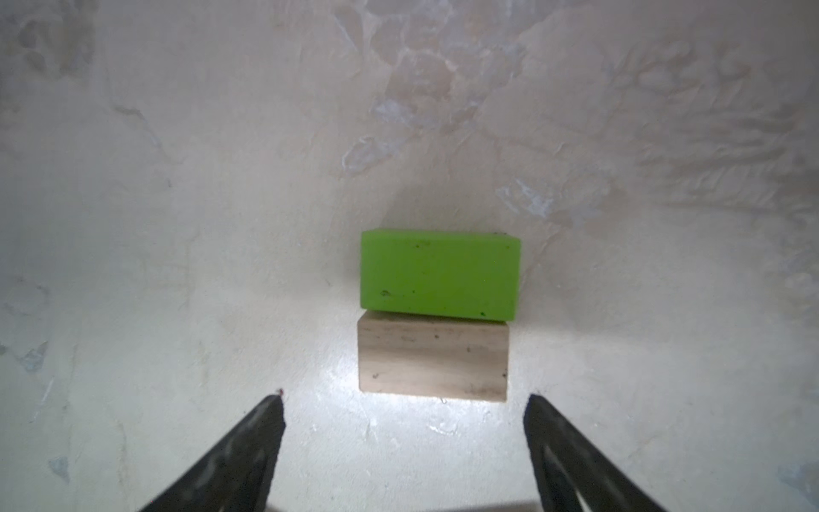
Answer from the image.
| required lateral move for the tan wooden oblong block | Right. |
| claw alignment to the lime-green brick | Right: 0.6 in and up: 1.2 in. |
| forward gap from fingertips along the approach axis to the tan wooden oblong block | 0.9 in. |
